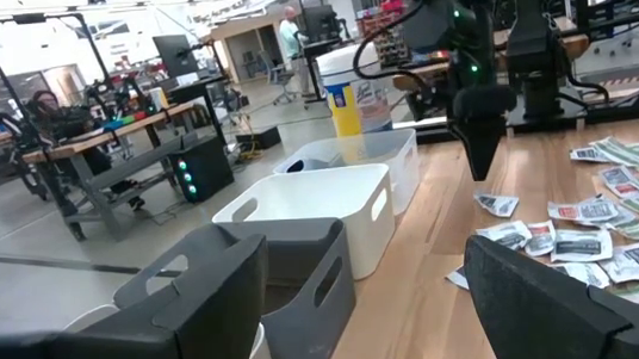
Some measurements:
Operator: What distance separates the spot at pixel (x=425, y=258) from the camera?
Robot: Its depth is about 0.42 m.
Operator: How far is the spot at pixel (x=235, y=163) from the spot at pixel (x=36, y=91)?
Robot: Approximately 1.83 m.
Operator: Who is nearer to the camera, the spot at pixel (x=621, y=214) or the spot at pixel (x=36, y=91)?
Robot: Going with the spot at pixel (x=621, y=214).
